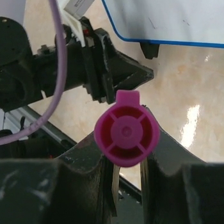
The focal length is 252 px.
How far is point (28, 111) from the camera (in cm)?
70.1
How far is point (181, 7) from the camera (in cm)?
29.6
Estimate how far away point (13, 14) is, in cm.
77.5
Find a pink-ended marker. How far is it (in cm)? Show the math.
Location: (125, 136)
Endpoints: (98, 146), (151, 113)
Span in the image = sqrt((151 - 98)^2 + (146 - 113)^2) = 62 px
Real span: about 1.9 cm
Distance from the camera = focal length * real span / span in the image = 252 * 1.9 / 62 = 7.7 cm
